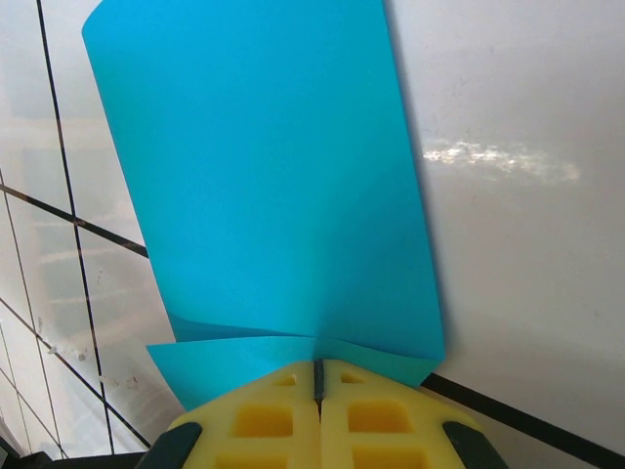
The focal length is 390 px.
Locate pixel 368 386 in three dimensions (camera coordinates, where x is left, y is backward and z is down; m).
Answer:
(-0.011, -0.075, 0.029)

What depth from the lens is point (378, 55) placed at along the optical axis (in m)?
0.066

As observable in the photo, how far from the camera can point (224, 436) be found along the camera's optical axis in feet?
0.198

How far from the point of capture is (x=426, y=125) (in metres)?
0.065

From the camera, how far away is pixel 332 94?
2.89 inches

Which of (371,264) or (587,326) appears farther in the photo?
(371,264)

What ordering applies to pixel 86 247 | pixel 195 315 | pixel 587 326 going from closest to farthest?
pixel 587 326 < pixel 195 315 < pixel 86 247

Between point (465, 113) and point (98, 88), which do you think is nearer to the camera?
point (465, 113)

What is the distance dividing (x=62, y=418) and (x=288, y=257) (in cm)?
27.4

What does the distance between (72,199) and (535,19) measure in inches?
7.03

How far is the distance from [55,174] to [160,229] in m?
0.087

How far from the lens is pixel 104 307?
0.173m

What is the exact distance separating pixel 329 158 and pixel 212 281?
57 mm

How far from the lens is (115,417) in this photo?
19.7 cm

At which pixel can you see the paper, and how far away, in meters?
[264,186], 0.091 meters

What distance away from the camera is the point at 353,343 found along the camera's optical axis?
0.282 ft

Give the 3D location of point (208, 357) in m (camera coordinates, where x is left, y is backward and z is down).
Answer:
(0.034, -0.124, 0.038)

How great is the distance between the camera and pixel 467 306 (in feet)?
0.222
